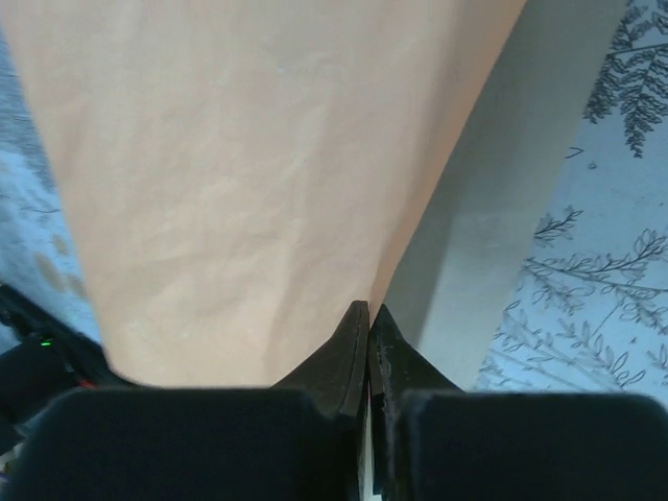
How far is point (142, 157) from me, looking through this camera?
237 mm
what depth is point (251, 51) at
172 mm
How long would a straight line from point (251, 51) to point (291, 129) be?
32 mm
